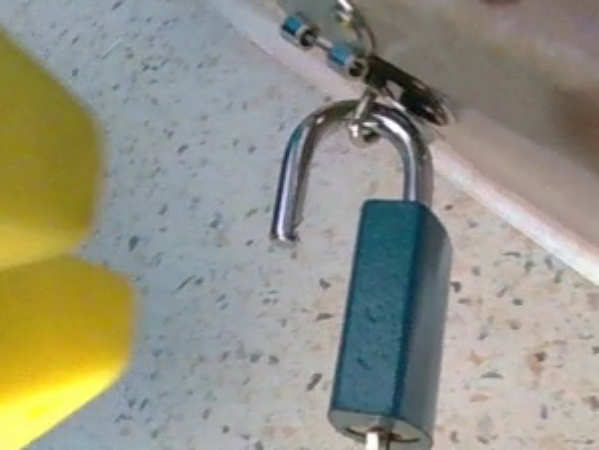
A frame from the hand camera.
distance from camera to the point at (69, 149) in centimeters? Answer in JSON. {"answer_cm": 7.8}
How far is the point at (352, 232) from where the picture was taken in centimeters? Answer in JSON. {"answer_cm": 17.6}
Estimate how far from the lens the point at (51, 23) is. [centimeters] Answer in JSON. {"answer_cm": 28.7}
